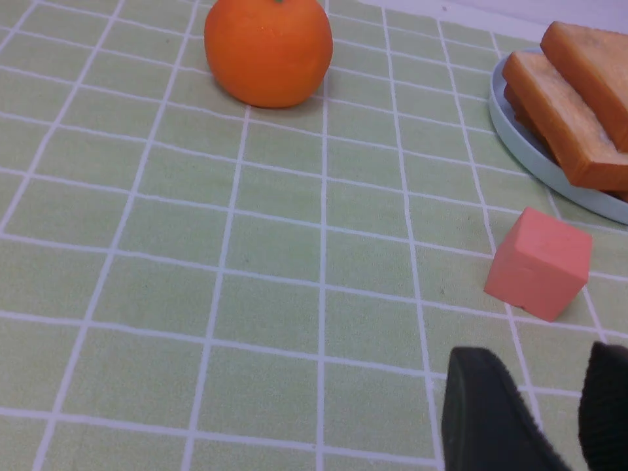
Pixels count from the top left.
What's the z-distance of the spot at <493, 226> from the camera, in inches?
About 13 in
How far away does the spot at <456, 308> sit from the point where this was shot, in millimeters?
About 283 mm
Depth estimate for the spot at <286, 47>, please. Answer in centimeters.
About 32 cm
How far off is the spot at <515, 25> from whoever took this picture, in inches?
About 21 in
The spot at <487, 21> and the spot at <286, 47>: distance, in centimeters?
About 28 cm
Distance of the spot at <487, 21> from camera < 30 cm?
No
